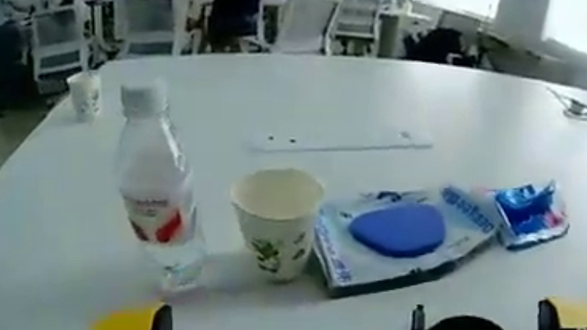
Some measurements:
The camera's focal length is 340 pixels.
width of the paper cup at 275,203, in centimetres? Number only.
5.8
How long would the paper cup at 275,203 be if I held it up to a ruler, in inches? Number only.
3.8
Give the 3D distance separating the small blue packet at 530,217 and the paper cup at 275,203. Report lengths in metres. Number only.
0.332
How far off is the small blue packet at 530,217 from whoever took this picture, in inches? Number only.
15.8
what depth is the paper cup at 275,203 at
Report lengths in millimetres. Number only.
284
